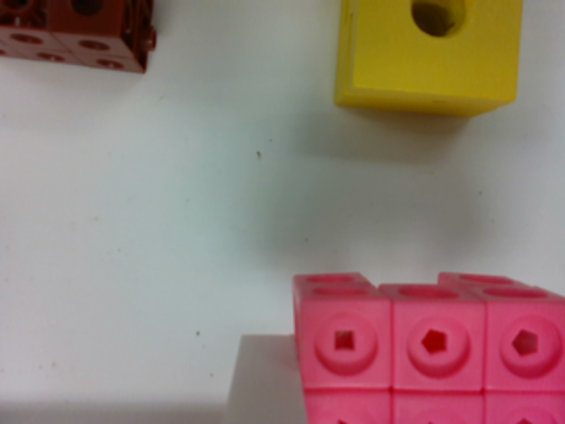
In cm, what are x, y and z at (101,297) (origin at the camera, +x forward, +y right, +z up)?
(18.5, -6.2, -3.0)

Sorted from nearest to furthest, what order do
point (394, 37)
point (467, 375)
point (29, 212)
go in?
point (467, 375)
point (394, 37)
point (29, 212)

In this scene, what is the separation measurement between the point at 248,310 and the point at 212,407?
3.5 centimetres

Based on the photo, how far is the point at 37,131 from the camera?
182 mm

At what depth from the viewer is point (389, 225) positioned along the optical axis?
19.1cm

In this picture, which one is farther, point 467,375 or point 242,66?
point 242,66

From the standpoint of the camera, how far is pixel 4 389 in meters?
0.183

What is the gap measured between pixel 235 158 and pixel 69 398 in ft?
0.324

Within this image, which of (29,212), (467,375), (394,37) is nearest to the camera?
(467,375)

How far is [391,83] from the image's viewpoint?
160 millimetres

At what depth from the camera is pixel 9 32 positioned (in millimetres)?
148

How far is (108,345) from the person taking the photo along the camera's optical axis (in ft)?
0.608

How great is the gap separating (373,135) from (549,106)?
2.53 inches

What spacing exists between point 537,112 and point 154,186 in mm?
137

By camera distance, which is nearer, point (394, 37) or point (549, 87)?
point (394, 37)

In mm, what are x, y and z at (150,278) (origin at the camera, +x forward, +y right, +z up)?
(186, -45, -23)

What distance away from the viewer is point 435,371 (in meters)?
0.103

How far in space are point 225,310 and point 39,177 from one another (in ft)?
0.251

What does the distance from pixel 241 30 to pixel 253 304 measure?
0.094m

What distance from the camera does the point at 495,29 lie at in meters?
0.162

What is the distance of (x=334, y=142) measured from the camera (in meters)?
0.189

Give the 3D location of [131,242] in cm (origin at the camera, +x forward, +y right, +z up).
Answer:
(18.5, -5.2, -1.1)

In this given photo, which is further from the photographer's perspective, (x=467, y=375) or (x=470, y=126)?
(x=470, y=126)
